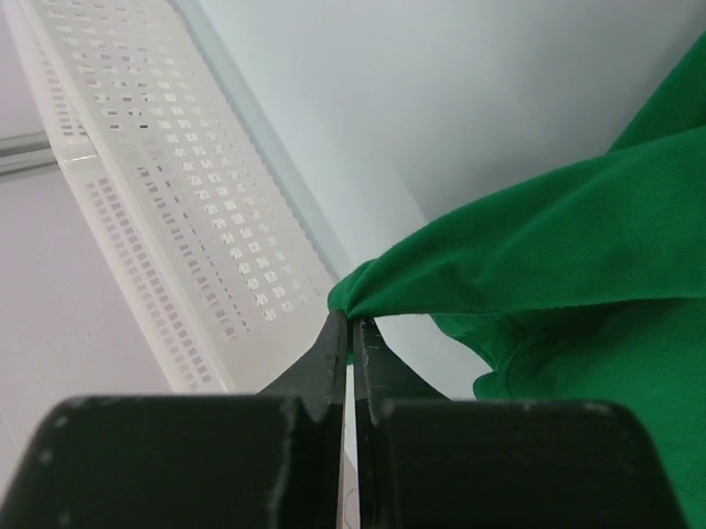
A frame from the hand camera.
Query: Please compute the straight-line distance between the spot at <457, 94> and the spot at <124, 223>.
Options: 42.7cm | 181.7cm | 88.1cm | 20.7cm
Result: 42.7cm
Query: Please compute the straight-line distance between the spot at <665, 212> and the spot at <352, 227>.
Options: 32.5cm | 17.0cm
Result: 17.0cm
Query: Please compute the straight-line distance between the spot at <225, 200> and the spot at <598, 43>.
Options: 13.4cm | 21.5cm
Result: 21.5cm
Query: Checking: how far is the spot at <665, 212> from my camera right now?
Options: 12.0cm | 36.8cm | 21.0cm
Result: 12.0cm
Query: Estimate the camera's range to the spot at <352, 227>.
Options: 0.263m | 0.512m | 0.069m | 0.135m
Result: 0.263m
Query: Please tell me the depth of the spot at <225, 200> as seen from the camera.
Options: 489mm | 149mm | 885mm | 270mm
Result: 270mm
